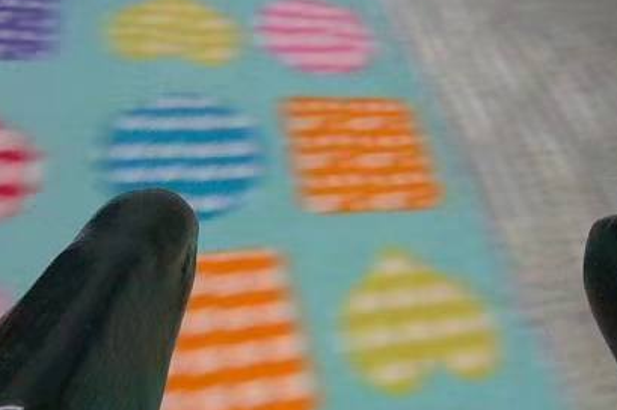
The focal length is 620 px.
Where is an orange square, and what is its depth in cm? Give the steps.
Position in the image: (358, 148)
Opposite edges: (291, 155), (429, 155)
Span in pixels = 429 - 291 = 138 px
Real span ≈ 14.1 cm
Depth = focal length · real span / span in pixels = 620 · 14.1 / 138 = 63.3 cm
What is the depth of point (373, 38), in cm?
72.1
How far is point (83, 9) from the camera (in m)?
0.614
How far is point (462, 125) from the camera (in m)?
0.674
